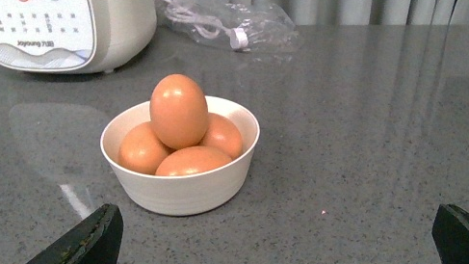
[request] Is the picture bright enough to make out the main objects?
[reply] Yes, it's evenly lit
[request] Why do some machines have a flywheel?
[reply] A flywheel stores rotational energy and helps keep the machine's speed steady.
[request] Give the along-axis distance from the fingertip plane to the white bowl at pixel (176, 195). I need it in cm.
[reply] 12 cm
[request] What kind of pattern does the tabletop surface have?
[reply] Fine dark speckles
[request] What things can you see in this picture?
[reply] A white bowl of brown eggs, part of a large white object, a clear plastic bag or wrapper, and two dark gripper tips are on or over a grey surface.
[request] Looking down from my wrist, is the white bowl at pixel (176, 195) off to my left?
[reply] yes
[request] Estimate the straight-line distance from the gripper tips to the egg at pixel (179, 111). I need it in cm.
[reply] 17 cm
